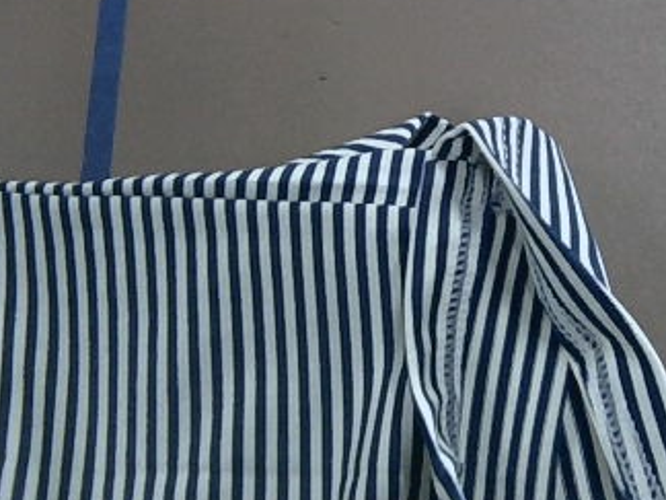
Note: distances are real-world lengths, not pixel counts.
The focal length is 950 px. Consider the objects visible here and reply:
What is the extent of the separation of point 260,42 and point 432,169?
8.8 centimetres

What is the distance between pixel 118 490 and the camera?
27.4 cm

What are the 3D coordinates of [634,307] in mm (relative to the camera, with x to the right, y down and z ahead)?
(87, 17, 270)

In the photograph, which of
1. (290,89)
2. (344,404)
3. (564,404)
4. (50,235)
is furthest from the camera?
(290,89)

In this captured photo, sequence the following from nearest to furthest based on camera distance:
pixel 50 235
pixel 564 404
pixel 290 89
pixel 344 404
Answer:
1. pixel 564 404
2. pixel 344 404
3. pixel 50 235
4. pixel 290 89

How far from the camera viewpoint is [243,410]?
0.896 feet

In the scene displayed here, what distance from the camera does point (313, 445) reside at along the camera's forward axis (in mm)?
267

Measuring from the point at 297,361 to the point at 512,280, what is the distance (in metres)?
0.065

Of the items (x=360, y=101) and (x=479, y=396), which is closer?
(x=479, y=396)

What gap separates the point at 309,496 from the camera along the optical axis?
263 mm

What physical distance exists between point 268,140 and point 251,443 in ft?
0.320

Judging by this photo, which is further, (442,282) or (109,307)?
(109,307)

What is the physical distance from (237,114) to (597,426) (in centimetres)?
15.4

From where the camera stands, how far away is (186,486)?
0.270 metres

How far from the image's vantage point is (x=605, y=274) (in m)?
0.275

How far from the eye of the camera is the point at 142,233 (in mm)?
287

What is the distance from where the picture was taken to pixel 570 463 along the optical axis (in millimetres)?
242

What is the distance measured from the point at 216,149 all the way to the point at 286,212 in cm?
4.8

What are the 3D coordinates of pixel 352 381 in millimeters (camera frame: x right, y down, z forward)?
(6, 37, 269)

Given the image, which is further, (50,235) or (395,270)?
(50,235)

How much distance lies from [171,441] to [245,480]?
0.024 m

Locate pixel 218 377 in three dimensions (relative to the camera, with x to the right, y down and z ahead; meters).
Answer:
(-0.032, 0.036, 0.277)

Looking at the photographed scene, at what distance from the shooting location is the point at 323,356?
27.3 cm
